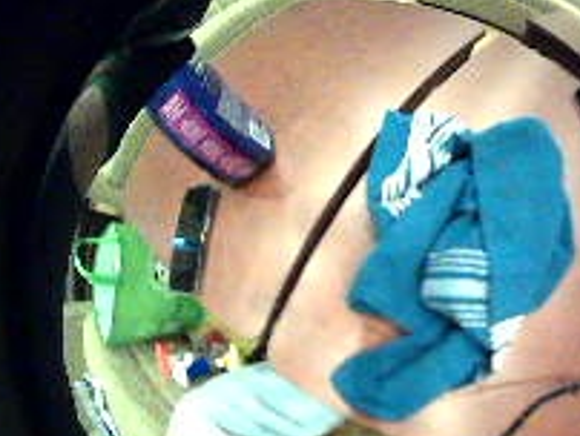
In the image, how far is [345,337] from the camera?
0.796ft

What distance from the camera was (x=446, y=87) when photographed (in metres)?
0.28

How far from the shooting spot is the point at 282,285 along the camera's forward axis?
0.29m

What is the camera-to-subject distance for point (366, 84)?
1.042 feet

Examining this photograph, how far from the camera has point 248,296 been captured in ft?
1.03

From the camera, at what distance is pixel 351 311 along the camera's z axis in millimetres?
248

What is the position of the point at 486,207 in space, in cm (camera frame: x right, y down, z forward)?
(18.7, -2.0, 17.5)

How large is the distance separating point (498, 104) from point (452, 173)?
7.59 inches

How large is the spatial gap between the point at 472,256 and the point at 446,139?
0.15 m

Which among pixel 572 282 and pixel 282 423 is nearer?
pixel 572 282

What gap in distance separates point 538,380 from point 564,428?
10.7 centimetres

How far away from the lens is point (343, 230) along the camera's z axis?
0.28 meters

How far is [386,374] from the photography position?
7.65 inches

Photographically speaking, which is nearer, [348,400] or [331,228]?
[348,400]

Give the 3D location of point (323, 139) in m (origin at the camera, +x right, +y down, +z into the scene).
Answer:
(0.038, -0.108, 0.320)

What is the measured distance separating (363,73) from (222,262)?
0.36 metres

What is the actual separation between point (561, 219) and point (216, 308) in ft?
1.54

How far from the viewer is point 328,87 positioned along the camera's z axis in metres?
0.35

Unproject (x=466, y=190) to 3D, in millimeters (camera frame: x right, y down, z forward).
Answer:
(175, -37, 195)

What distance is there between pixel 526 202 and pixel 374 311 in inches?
8.27
